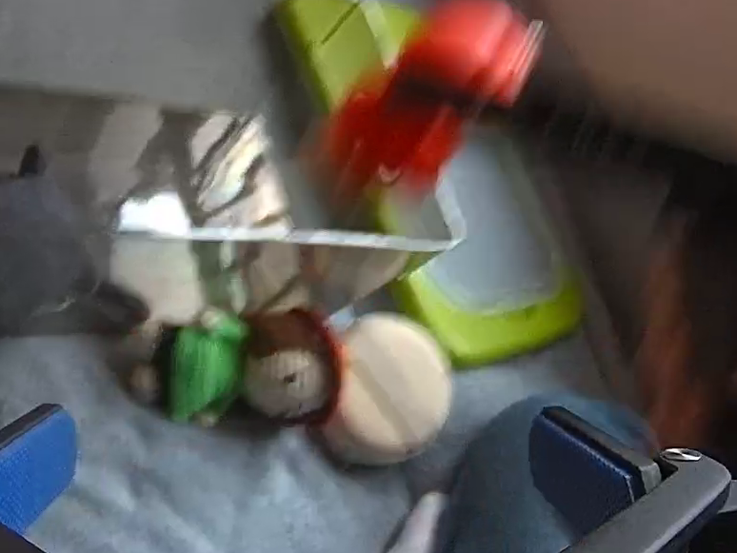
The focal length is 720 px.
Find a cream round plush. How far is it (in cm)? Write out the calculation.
Pixel: (396, 382)
Edge pixels: (375, 465), (407, 319)
Size in the image = √((407 − 375)² + (465 − 319)²) = 149 px
Real size ≈ 10.6 cm
Depth = focal length × real size / size in the image = 720 × 10.6 / 149 = 51.2 cm
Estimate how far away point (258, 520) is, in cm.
42.7
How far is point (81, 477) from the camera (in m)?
0.380
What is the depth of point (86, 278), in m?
0.358
